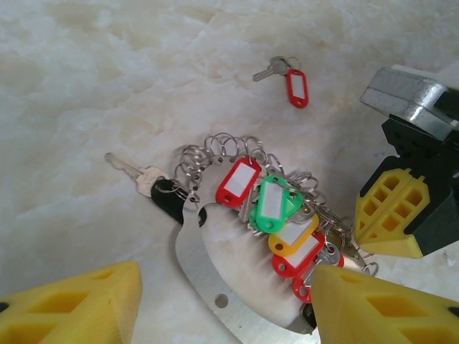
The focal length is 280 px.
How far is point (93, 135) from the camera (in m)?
0.225
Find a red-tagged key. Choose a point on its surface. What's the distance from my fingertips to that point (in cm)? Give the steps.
Where the fingertips would meet: at (227, 277), depth: about 9.4 cm
Red-tagged key: at (233, 190), depth: about 22.2 cm
Forward = object depth - fingertip depth = 22.2 - 9.4 = 12.8 cm
Right of the fingertips: about 0.6 cm
Down from the fingertips: about -2.2 cm
Distance = sqrt(forward^2 + right^2 + down^2) = sqrt(12.8^2 + 0.6^2 + (-2.2)^2) = 13.0 cm
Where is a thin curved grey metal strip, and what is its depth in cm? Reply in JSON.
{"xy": [251, 327], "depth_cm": 19.8}
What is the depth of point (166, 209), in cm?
21.4
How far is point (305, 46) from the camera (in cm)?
33.2
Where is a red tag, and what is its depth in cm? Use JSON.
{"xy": [289, 266], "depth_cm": 20.3}
